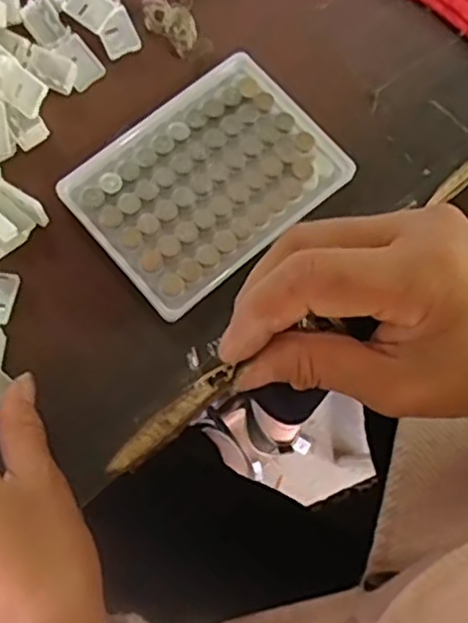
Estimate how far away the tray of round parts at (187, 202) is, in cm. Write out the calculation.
Edge pixels: (110, 257), (299, 105)
True size ≈ 12.7 cm
Size in pixels = √((299 - 110)² + (257 - 105)²) = 243 px
Focal length ≈ 710 px
Distance = focal length · true size / size in pixels = 710 · 12.7 / 243 = 37.1 cm
